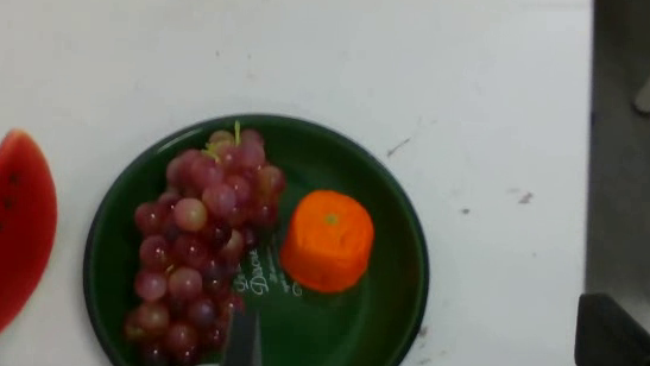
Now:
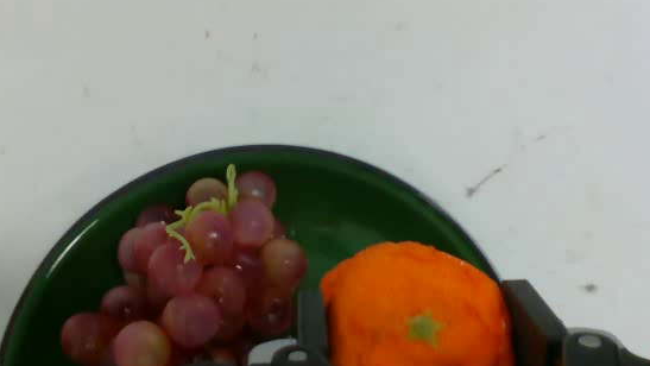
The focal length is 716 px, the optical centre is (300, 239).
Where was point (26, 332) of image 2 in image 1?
[106, 220]
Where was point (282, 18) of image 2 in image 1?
[266, 42]
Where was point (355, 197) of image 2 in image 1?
[316, 148]
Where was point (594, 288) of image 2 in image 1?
[468, 211]
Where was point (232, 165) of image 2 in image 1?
[237, 122]
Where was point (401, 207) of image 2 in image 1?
[345, 153]
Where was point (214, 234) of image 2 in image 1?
[229, 157]
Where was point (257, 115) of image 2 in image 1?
[250, 102]
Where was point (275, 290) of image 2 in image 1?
[266, 198]
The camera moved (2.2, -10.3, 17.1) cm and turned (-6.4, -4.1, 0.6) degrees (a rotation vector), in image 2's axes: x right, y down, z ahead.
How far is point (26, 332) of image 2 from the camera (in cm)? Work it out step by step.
Match in image 1: (106, 220)
Lens distortion: small
With the camera's turn undone = (106, 220) rotated by (6.4, 4.1, -0.6) degrees = (158, 142)
Disparity in y = 142 − 332 = -190 px
Pixels from centre = 142 − 239 = -97 px
Depth = (focal length × move down − pixels from centre × move ahead) ÷ disparity = (716 × (-10.3) − (-97) × 17.1) ÷ (-190) = (-7374.8 − (-1658.7)) ÷ (-190) = -5716.1 ÷ (-190) = 30.1 cm
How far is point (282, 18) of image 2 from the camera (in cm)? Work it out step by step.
Match in image 1: (266, 42)
Lens distortion: small
With the camera's turn undone = (266, 42) rotated by (6.4, 4.1, -0.6) degrees = (314, -47)
Disparity in y = -47 − 18 = -65 px
Pixels from centre = -47 − 239 = -286 px
Depth = (focal length × move down − pixels from centre × move ahead) ÷ disparity = (716 × (-10.3) − (-286) × 17.1) ÷ (-65) = (-7374.8 − (-4890.6)) ÷ (-65) = -2484.2 ÷ (-65) = 38.2 cm
